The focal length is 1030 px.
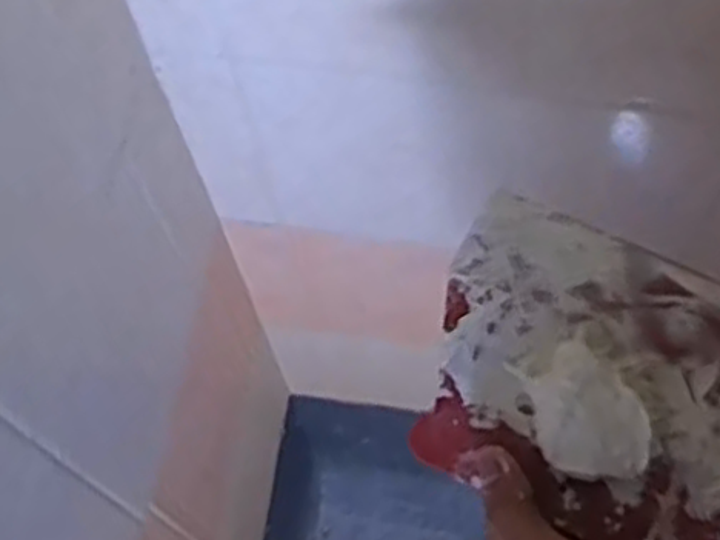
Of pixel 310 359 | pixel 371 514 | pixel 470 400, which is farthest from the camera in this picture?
pixel 371 514

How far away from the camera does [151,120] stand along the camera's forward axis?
0.760 metres

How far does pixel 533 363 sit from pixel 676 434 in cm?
6.9

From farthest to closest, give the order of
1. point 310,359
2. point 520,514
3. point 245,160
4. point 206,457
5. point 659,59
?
point 310,359
point 206,457
point 245,160
point 659,59
point 520,514

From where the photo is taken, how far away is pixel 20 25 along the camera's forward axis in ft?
1.751

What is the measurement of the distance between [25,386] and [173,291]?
0.253 metres

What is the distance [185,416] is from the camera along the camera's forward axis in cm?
93.3

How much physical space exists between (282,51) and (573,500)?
386 millimetres

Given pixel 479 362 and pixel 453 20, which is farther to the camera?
pixel 453 20

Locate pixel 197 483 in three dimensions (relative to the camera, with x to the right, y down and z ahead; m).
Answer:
(-0.158, 0.208, 1.007)

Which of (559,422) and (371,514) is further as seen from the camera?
(371,514)

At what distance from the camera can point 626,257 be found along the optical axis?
482 millimetres

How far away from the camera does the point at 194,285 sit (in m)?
0.905

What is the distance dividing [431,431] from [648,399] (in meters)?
0.098

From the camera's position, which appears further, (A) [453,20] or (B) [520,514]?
(A) [453,20]

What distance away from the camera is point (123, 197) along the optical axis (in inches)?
27.45

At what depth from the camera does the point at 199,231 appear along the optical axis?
89.5 centimetres

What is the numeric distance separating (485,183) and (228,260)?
0.323m

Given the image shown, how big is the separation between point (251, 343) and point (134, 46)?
51.1cm

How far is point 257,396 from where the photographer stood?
123.9 cm

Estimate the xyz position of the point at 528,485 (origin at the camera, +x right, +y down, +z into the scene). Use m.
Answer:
(0.072, 0.092, 0.436)

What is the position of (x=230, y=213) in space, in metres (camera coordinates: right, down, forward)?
(-0.120, -0.052, 0.955)

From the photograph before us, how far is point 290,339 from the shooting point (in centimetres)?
136.7
